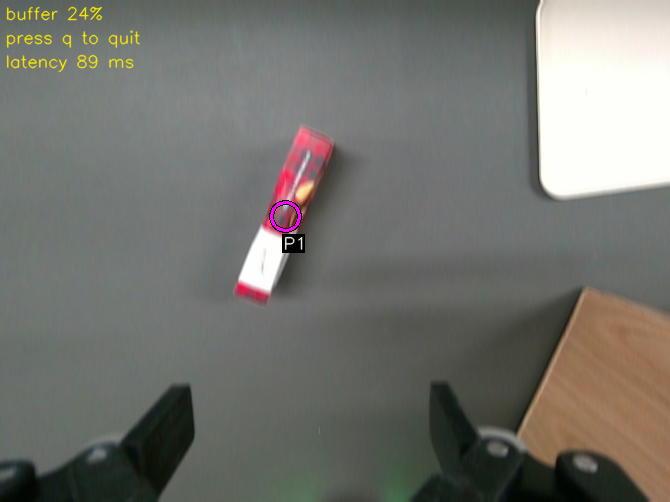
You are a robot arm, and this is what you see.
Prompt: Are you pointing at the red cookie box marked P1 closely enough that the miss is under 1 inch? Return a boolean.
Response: false

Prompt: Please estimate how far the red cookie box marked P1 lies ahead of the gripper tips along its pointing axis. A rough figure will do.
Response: roughly 12 inches

